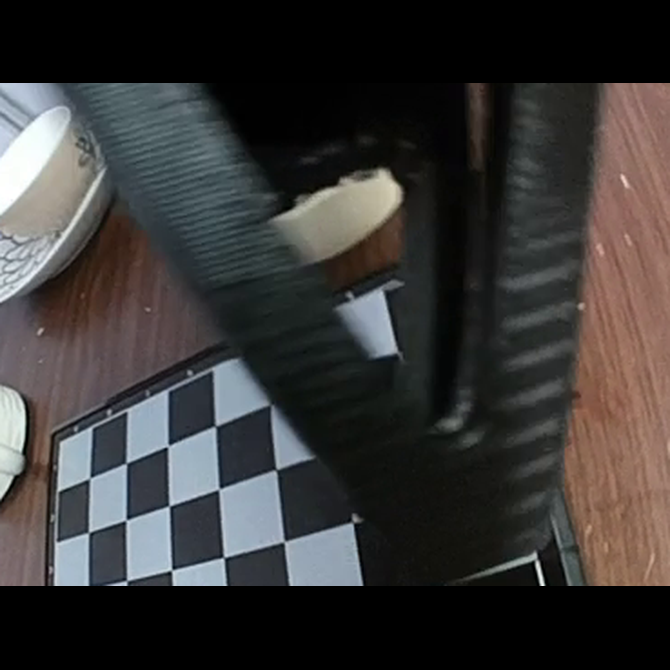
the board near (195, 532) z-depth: 0.260m
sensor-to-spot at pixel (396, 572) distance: 0.205m
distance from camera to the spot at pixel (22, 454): 0.391m
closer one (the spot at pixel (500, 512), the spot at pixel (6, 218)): The spot at pixel (500, 512)
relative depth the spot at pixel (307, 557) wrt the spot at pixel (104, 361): -0.155m
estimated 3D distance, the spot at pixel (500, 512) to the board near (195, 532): 0.229m
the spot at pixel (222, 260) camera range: 0.050m
